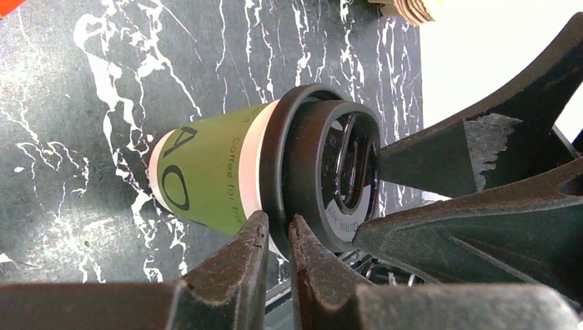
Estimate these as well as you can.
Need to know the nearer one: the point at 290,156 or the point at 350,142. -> the point at 290,156
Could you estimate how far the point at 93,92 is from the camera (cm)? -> approximately 19.8 centimeters
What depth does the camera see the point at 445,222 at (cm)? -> approximately 13.4 centimeters
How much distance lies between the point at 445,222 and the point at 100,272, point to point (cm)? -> approximately 18.4 centimeters
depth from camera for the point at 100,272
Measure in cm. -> approximately 20.0 centimeters
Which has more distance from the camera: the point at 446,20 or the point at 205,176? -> the point at 446,20
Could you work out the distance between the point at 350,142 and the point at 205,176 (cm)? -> approximately 7.2 centimeters
